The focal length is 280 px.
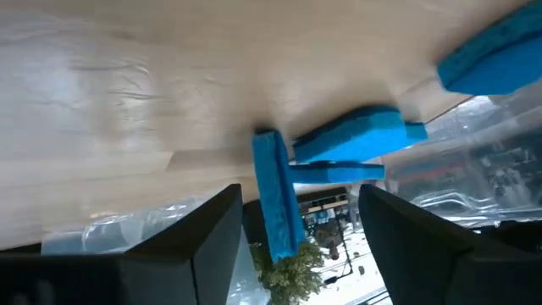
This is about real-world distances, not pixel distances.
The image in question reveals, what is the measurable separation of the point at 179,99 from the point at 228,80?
21 mm

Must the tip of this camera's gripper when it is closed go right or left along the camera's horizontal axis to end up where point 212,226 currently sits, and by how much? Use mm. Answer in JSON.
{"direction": "left", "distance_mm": 25}

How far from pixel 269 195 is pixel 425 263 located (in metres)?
0.086

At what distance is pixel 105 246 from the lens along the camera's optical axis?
316mm

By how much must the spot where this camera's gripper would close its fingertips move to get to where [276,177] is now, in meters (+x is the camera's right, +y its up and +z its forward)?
(-0.007, 0.005, 0.034)

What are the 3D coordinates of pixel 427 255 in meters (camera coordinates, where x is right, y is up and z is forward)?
(0.037, -0.025, 0.065)

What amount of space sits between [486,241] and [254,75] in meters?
0.084

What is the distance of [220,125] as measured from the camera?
13.8 centimetres

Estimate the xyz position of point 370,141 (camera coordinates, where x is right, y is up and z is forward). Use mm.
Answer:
(68, 7, 185)

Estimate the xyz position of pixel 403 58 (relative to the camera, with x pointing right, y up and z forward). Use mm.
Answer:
(58, 40, 119)

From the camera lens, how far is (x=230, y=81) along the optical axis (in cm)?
10.2

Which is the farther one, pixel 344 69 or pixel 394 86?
pixel 394 86

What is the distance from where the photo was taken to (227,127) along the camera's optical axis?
0.470 ft

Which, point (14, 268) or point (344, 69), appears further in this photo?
point (344, 69)

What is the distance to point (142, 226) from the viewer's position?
12.47 inches

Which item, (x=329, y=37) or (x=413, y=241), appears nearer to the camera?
(x=413, y=241)

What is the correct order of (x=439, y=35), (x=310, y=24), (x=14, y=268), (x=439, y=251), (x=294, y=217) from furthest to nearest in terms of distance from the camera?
1. (x=294, y=217)
2. (x=439, y=35)
3. (x=310, y=24)
4. (x=439, y=251)
5. (x=14, y=268)

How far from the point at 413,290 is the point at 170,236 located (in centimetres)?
6.3

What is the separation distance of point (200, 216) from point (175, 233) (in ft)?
0.033

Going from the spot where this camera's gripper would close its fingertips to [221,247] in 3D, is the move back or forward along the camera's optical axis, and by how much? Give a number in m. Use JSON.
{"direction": "back", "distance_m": 0.029}

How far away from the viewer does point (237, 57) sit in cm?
8.9

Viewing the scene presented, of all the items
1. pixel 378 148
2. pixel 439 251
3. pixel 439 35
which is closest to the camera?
pixel 439 251

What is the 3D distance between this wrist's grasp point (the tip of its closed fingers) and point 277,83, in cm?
4.7

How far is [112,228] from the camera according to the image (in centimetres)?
31.6

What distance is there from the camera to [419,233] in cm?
6.8

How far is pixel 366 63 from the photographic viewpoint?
0.375 feet

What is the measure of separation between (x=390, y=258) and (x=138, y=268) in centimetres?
7.0
